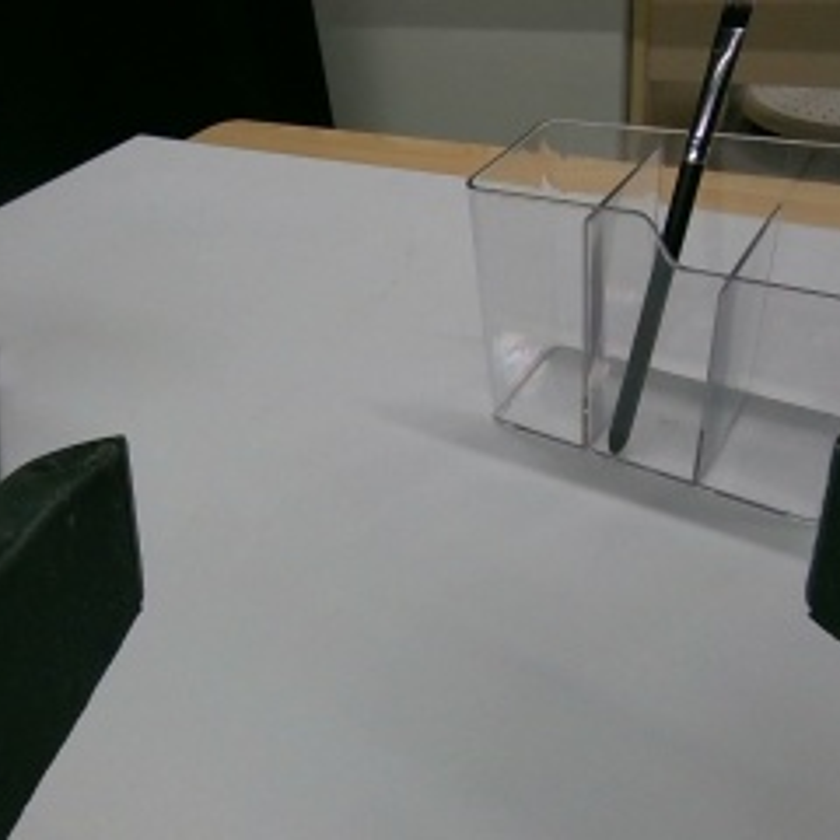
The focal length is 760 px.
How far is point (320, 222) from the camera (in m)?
0.474
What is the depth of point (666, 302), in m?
0.225
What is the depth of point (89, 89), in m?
1.392
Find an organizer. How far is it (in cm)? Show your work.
Pixel: (810, 225)
Endpoints: (622, 458), (722, 138)
Apparent size = √((722 − 622)² + (458 − 138)²) = 335 px
Physical size ≈ 11.2 cm
Depth = focal length × physical size ÷ apparent size = 760 × 11.2 ÷ 335 = 25.4 cm
